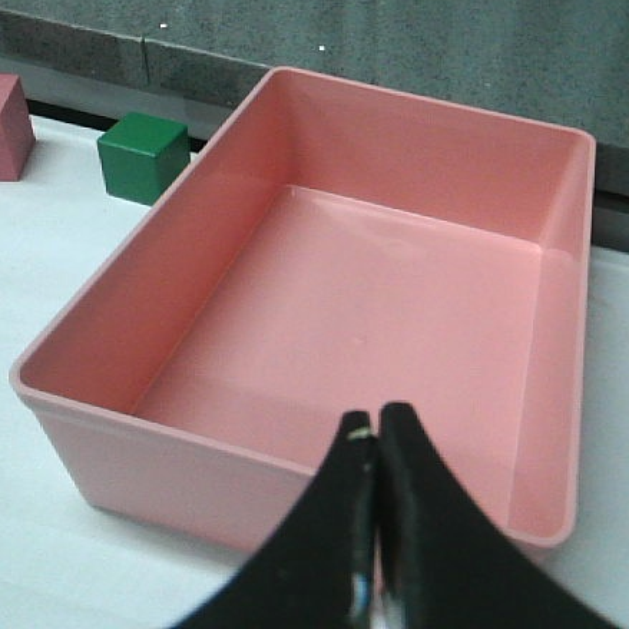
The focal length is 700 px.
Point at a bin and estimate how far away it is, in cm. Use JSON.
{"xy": [278, 473], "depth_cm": 28.1}
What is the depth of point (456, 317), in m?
0.491
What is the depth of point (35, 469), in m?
0.378
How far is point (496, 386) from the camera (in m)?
0.449
